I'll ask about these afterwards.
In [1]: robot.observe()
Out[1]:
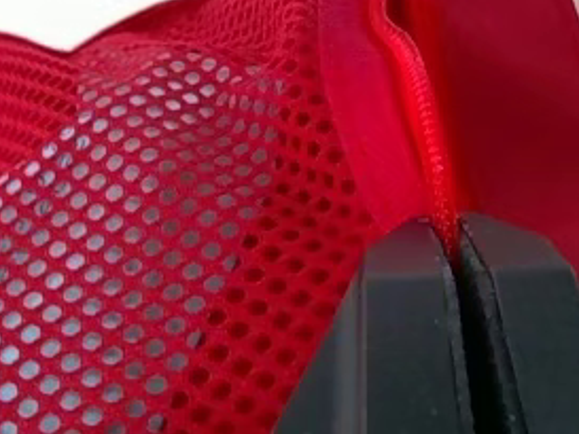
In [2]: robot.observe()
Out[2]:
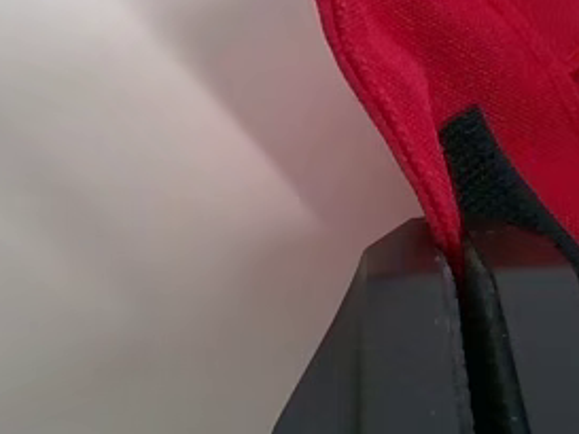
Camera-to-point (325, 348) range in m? 0.071
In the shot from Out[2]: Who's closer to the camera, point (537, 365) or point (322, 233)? point (537, 365)
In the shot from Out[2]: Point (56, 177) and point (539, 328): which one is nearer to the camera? point (539, 328)
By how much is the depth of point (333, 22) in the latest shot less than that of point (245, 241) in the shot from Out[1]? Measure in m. 0.040
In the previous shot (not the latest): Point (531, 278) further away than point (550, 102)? Nope
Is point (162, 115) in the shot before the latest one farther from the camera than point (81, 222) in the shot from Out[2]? Yep
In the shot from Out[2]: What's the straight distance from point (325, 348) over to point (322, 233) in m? 0.037
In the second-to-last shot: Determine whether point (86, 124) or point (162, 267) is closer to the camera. point (162, 267)
